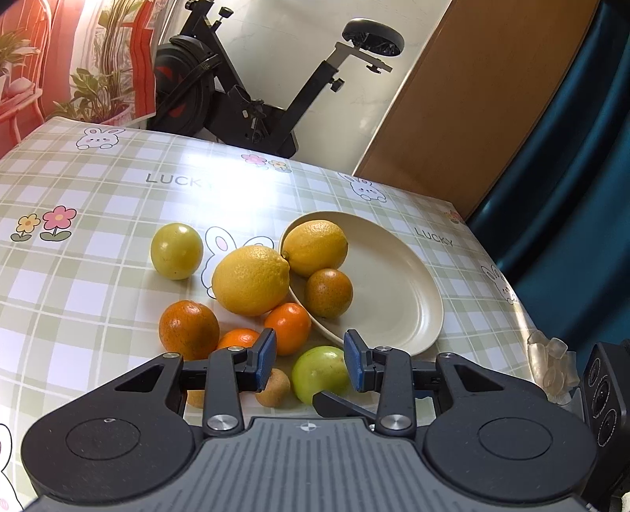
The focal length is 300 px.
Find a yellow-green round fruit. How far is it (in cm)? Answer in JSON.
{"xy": [176, 244], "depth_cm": 21.3}
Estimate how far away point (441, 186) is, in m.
0.658
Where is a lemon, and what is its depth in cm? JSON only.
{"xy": [250, 281], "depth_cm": 20.5}
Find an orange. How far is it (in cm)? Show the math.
Location: (289, 319)
Opposite edges: (279, 305), (299, 348)
Size in pixels = √((299 − 279)² + (348 − 305)²) = 47 px
Real size ≈ 3.5 cm
Depth = focal length × real size / size in pixels = 300 × 3.5 / 47 = 22.3 cm
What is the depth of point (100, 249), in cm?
22.3
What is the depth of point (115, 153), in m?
0.322
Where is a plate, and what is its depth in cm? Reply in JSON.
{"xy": [397, 308], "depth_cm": 31.4}
